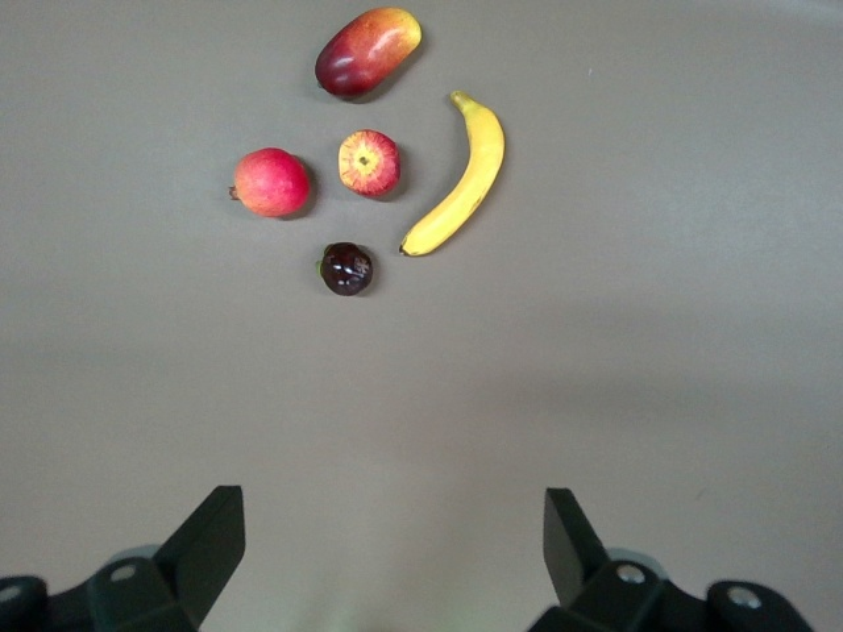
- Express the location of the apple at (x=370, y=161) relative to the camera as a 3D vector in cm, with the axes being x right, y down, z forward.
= (-5.8, -17.0, 53.9)
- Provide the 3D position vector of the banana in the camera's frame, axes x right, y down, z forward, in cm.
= (3.3, -12.4, 56.9)
